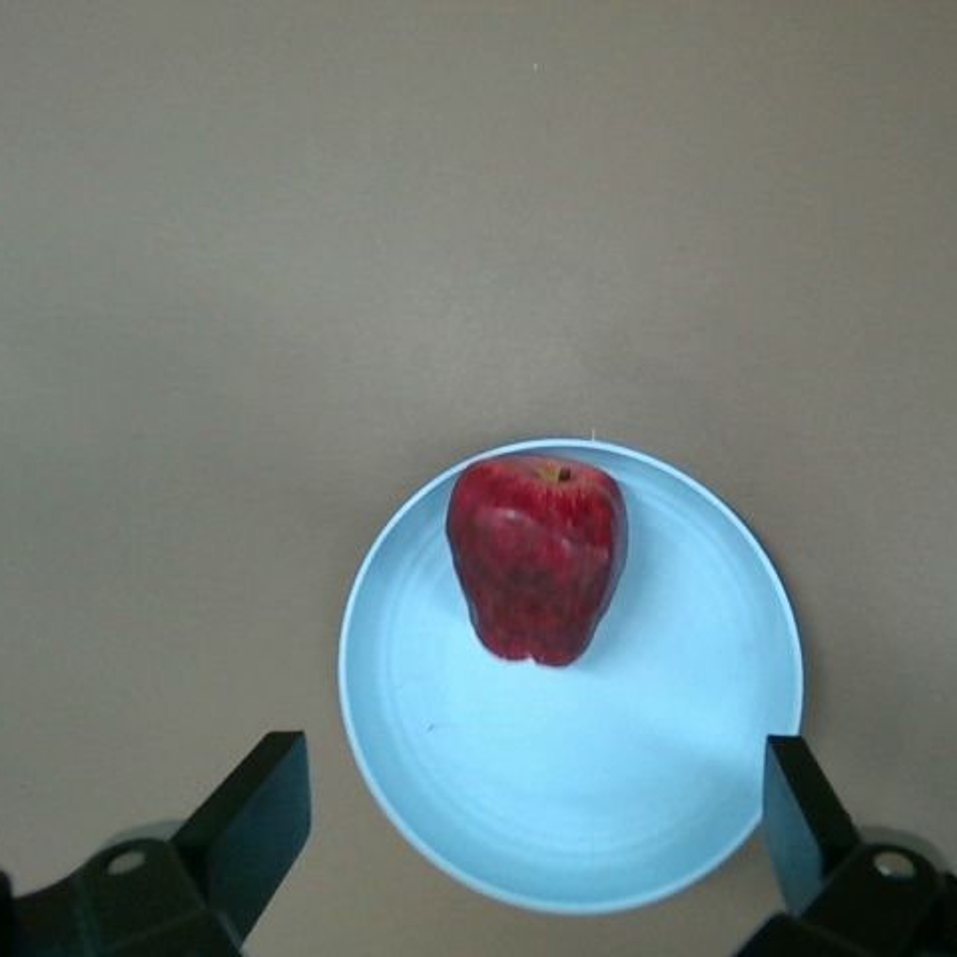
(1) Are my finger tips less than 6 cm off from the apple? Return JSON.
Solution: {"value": false}
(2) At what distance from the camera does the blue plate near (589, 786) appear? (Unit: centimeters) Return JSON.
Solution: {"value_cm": 34.2}
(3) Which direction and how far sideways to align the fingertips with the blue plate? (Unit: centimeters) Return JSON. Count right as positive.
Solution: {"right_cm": 1.2}
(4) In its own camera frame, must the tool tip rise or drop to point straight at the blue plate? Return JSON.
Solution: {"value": "down"}
